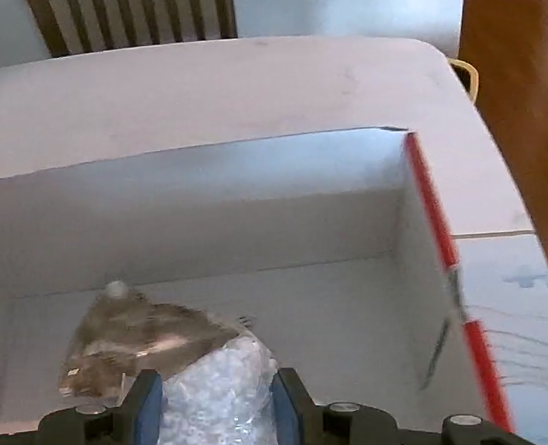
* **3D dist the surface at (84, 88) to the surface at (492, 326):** 17.8 inches
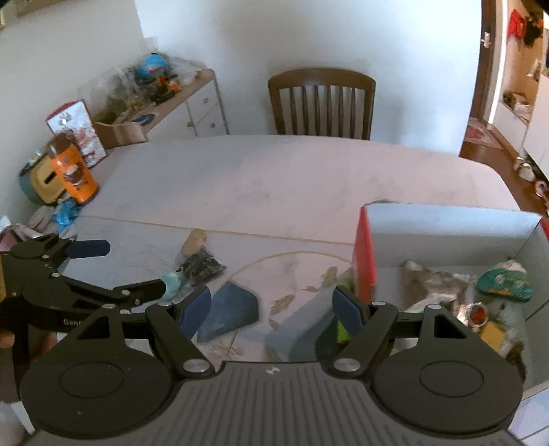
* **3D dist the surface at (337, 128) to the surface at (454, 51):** 28.4 inches
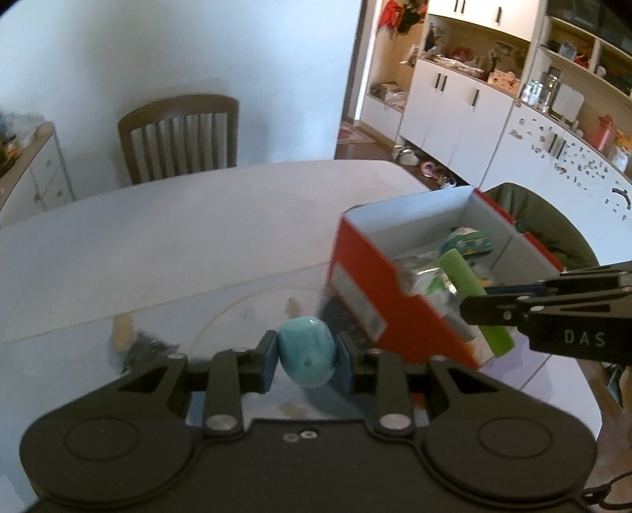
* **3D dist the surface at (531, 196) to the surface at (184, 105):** 46.5 inches
